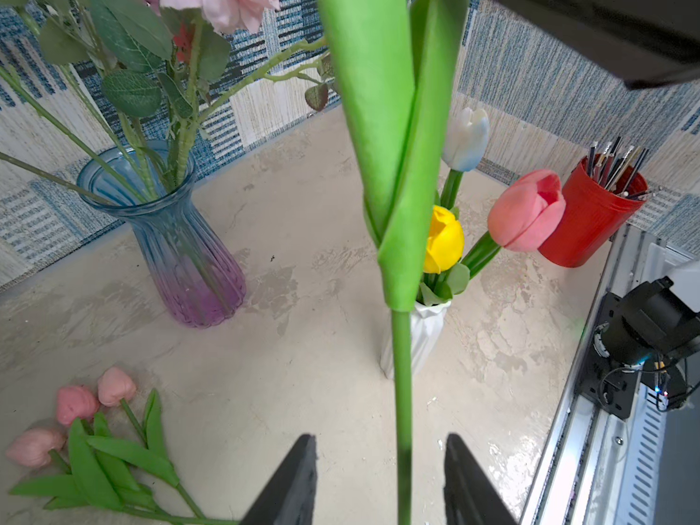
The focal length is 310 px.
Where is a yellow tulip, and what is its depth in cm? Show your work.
Pixel: (445, 231)
Opposite edges: (440, 272), (451, 212)
Apparent span = sqrt((451 - 440)^2 + (272 - 212)^2) = 61 px
Real span ≈ 3.1 cm
Depth = focal length * real span / apparent span = 310 * 3.1 / 61 = 15.8 cm
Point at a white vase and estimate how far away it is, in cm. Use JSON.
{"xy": [427, 317], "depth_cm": 30.5}
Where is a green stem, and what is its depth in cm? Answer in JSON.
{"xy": [143, 513], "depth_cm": 31.9}
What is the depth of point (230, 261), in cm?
43.6
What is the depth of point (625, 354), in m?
0.45
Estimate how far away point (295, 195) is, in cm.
62.8
